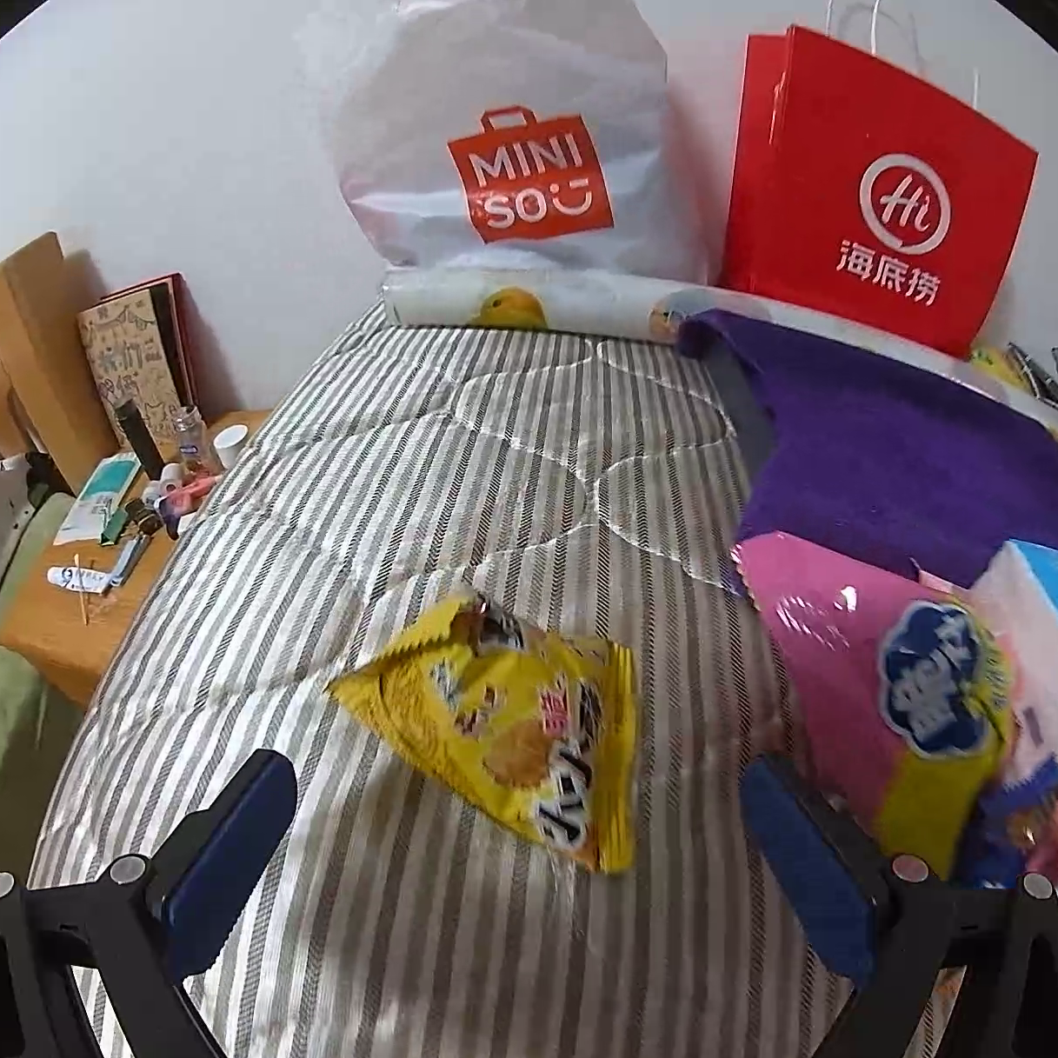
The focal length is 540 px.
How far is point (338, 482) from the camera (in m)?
0.21
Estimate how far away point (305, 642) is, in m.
0.16
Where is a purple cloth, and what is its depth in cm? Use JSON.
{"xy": [894, 462], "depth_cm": 23.7}
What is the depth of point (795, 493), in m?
0.16
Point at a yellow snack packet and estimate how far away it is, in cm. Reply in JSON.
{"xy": [517, 714], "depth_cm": 10.9}
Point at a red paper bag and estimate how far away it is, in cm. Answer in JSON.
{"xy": [845, 200], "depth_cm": 24.8}
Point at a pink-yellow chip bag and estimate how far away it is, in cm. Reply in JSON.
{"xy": [899, 679], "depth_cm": 9.9}
